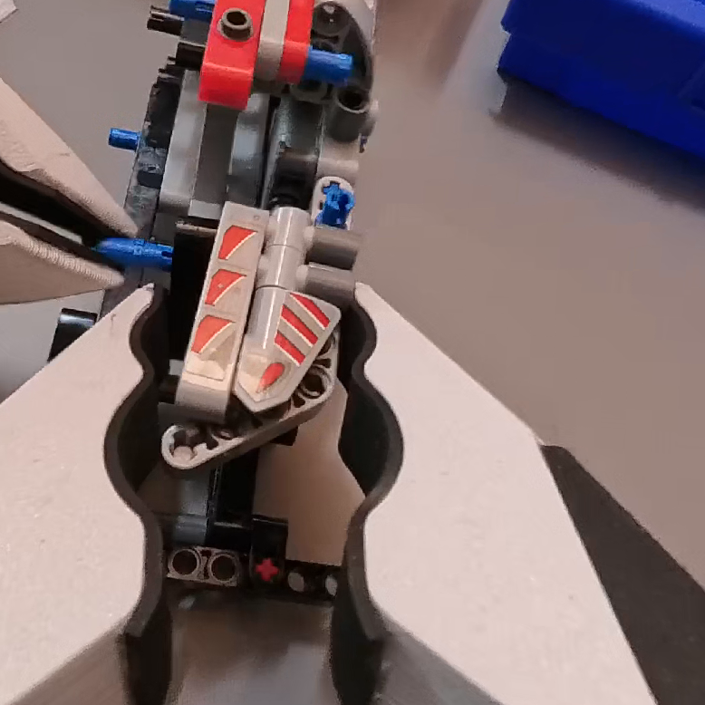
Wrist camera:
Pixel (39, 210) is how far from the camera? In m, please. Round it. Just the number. 0.13
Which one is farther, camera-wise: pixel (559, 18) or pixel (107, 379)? pixel (559, 18)
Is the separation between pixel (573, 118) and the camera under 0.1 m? No.
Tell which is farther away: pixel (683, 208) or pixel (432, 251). pixel (683, 208)
